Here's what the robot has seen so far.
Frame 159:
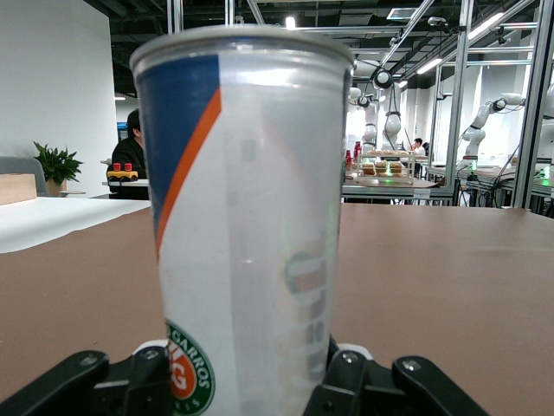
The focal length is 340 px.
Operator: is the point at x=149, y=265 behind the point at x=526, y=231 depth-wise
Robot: Nope.
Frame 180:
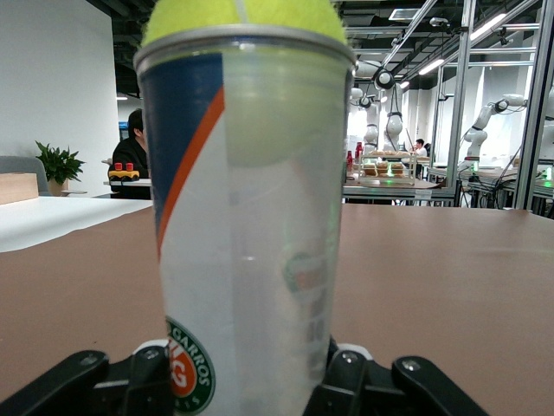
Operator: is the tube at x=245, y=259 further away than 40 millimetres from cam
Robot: Yep.
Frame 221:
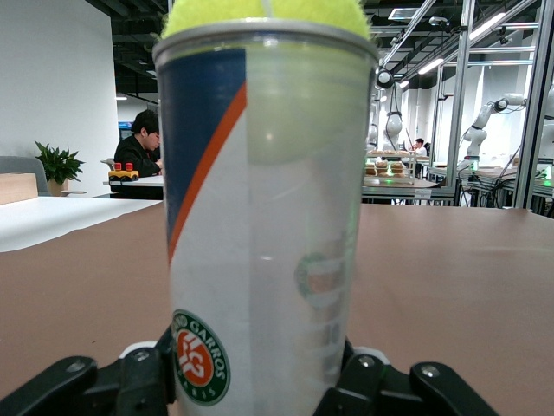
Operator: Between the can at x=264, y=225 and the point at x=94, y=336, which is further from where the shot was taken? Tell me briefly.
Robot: The more distant is the point at x=94, y=336.
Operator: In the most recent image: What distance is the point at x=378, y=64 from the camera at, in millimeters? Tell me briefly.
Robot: It's about 95 millimetres away.
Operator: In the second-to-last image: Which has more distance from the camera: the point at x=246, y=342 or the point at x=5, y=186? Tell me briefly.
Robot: The point at x=5, y=186 is further.
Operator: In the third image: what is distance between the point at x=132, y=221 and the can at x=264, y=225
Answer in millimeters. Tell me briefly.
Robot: roughly 856 millimetres
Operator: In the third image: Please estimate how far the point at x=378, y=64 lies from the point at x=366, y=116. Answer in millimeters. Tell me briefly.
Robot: It's about 16 millimetres.
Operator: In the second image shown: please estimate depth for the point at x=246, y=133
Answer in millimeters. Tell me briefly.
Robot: Somewhere near 75 millimetres.
